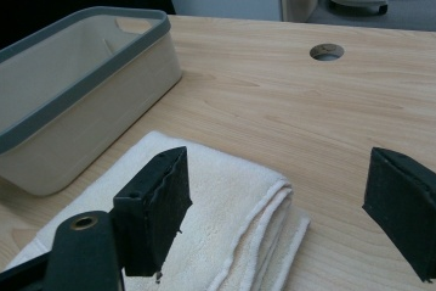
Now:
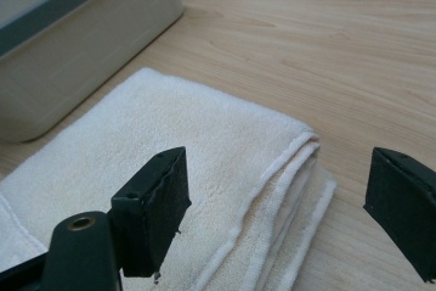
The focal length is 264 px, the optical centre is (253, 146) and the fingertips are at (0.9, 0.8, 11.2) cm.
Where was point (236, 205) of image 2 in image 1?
[228, 241]
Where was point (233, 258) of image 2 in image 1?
[227, 284]
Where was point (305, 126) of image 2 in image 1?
[279, 175]
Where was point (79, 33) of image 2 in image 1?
[98, 103]
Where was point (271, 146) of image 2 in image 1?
[253, 193]
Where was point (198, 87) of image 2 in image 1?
[196, 146]
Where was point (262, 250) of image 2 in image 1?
[250, 276]
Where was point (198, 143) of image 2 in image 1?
[197, 192]
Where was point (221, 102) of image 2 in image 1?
[215, 159]
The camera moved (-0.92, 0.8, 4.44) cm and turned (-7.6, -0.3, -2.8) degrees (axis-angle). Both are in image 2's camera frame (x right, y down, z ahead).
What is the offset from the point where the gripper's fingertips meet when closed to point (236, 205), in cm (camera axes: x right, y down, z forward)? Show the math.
Same point in image 1: (228, 241)
Lens distortion: small
Corrected for the turn = (228, 241) rotated by (7.6, 0.3, 2.8) degrees = (227, 202)
Parallax in x = 227 - 236 = -9 px, too small to triangulate
Depth by eye ≈ 13.5 cm
Right of the camera = (x - centre x) · depth / focal length = (236 - 253) · 13.5 / 264 = -0.9 cm
Down from the camera = (y - centre y) · depth / focal length = (205 - 146) · 13.5 / 264 = 3.0 cm
From the fingertips = (right, down, depth) - fingertips = (-0.9, 3.0, 13.5) - (0.9, 0.8, 11.2) = (-1.8, 2.2, 2.3) cm
Would the fingertips close on that exact spot? no
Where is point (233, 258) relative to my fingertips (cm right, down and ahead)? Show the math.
Same point in image 1: (227, 284)
Lens distortion: small
Corrected for the turn = (227, 284) rotated by (7.6, 0.3, 2.8) degrees = (224, 241)
Parallax in y = 241 - 258 = -17 px
Pixels from centre = 241 - 146 = 95 px
Depth = (focal length · move down - pixels from centre · move ahead) / parallax = (264 · 0.8 - 95 · 4.44) / (-17) = (211.2 - 421.8) / (-17) = -210.6 / (-17) = 12.4 cm
Right of the camera = (x - centre x) · depth / focal length = (233 - 253) · 12.4 / 264 = -0.9 cm
Down from the camera = (y - centre y) · depth / focal length = (258 - 146) · 12.4 / 264 = 5.3 cm
From the fingertips = (right, down, depth) - fingertips = (-0.9, 5.3, 12.4) - (0.9, 0.8, 11.2) = (-1.8, 4.5, 1.2) cm
Would the fingertips close on that exact spot? no
